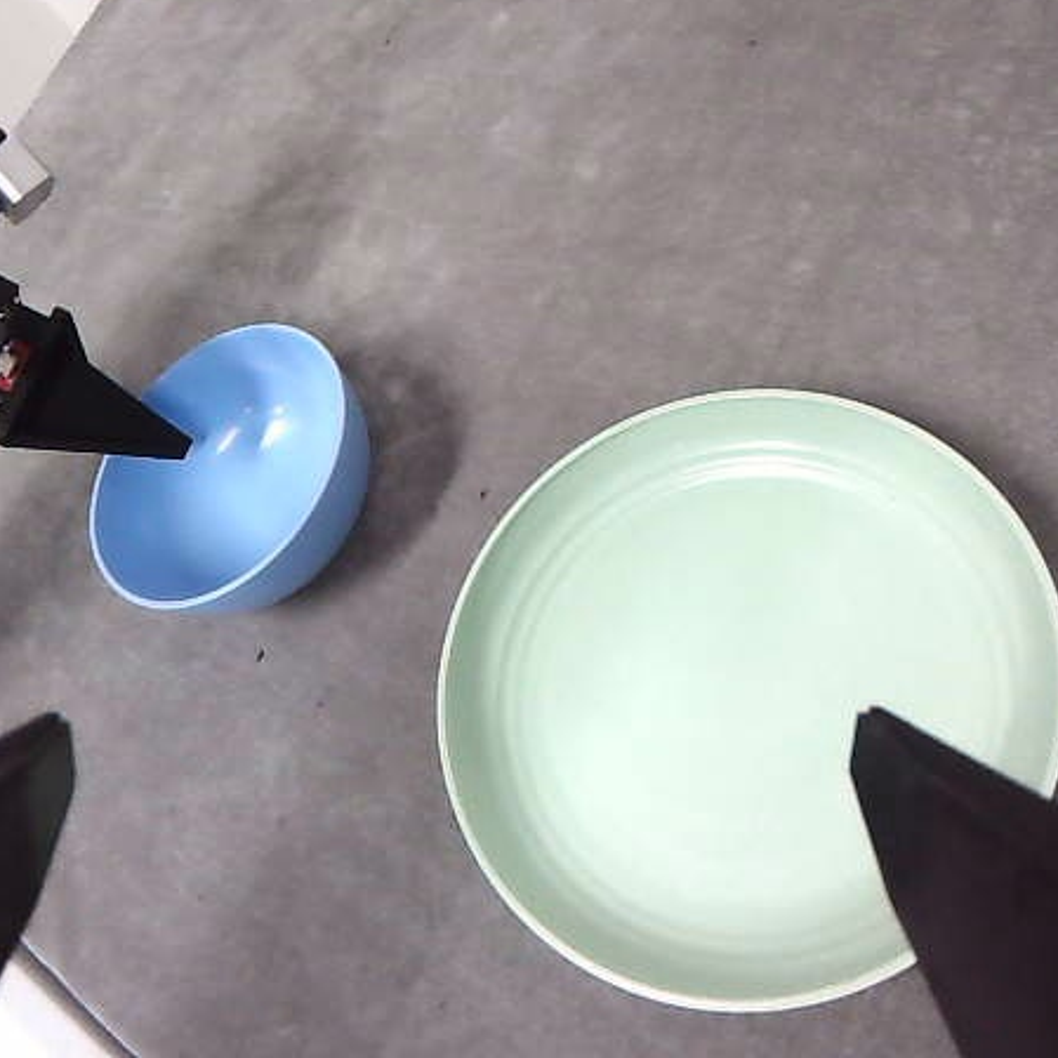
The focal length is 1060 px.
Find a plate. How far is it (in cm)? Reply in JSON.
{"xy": [750, 682], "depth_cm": 35.3}
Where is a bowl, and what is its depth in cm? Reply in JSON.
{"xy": [236, 505], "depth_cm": 50.2}
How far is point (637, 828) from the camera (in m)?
0.349
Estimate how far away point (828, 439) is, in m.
0.363
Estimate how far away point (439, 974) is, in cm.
36.5
